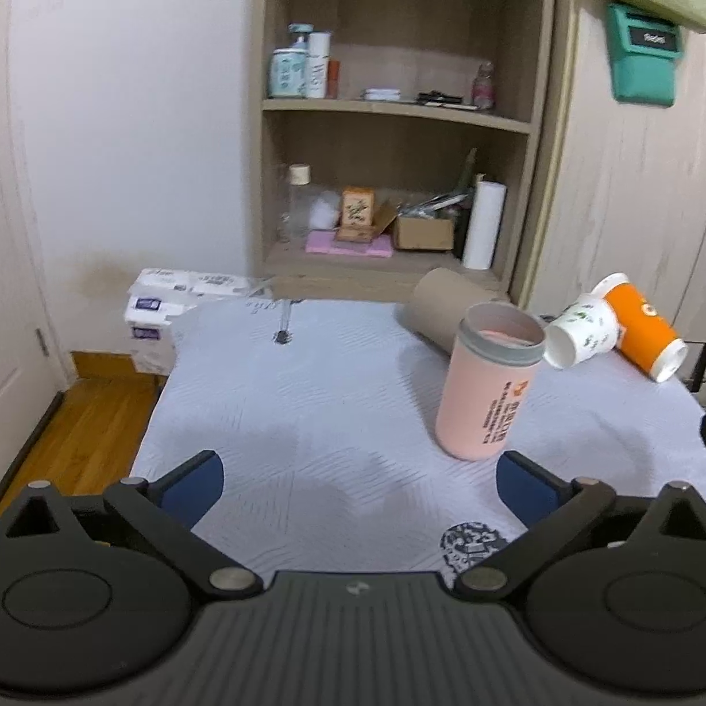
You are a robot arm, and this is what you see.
Comparing how far the pink cup located at <498, 351> and the beige tube located at <434, 312> are from the camera, the farther is the beige tube.
The estimated length of the pink cup located at <498, 351> is 0.120 m.
